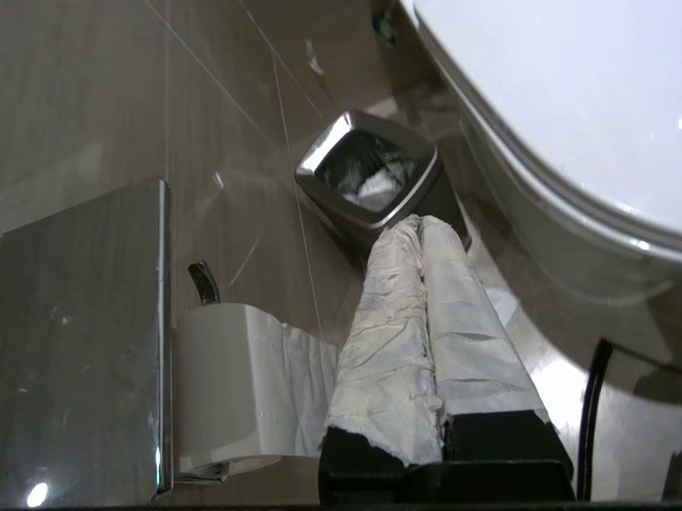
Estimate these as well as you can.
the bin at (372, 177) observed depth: 32.8 in
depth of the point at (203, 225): 18.9 in
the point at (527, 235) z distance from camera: 34.1 in
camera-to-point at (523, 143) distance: 17.9 in
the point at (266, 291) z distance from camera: 21.5 in
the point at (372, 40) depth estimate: 38.3 in
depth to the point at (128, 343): 8.7 in
